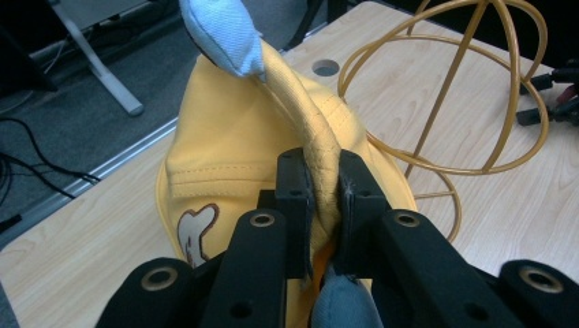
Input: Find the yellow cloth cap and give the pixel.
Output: <232, 142>
